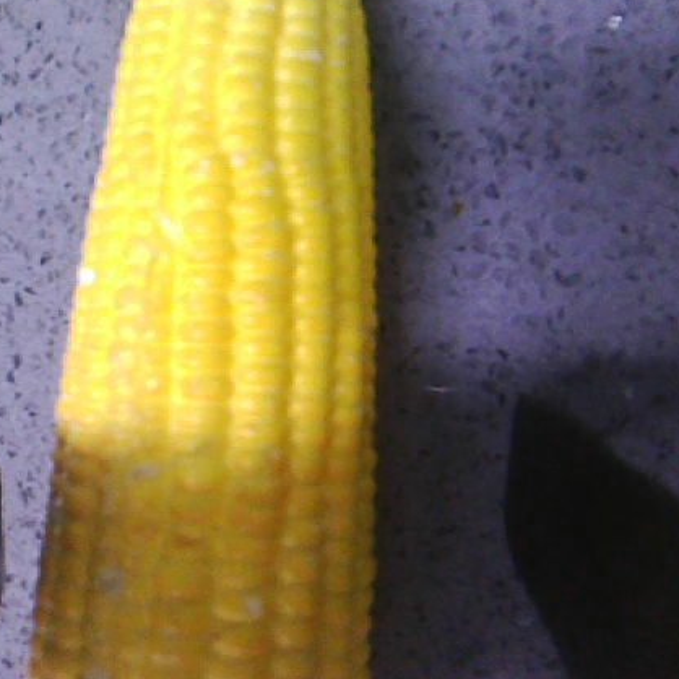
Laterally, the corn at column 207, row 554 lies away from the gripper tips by 0.8 cm left.
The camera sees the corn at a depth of 10.4 cm.
